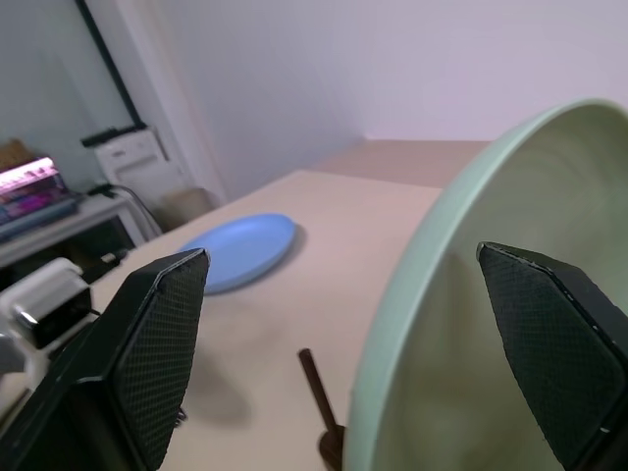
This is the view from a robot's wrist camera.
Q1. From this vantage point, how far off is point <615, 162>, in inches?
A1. About 5.3 inches.

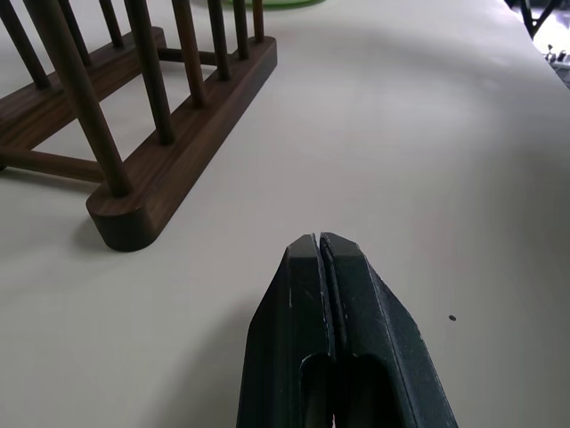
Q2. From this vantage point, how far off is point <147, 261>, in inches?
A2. About 5.7 inches.

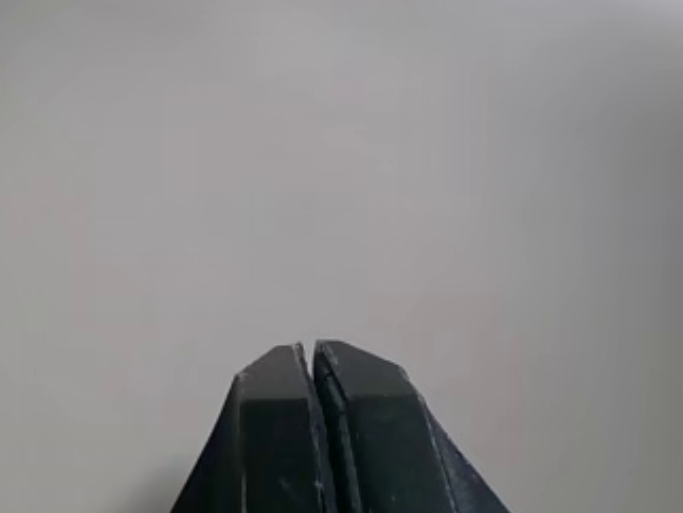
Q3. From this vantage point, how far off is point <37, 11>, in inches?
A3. About 8.7 inches.

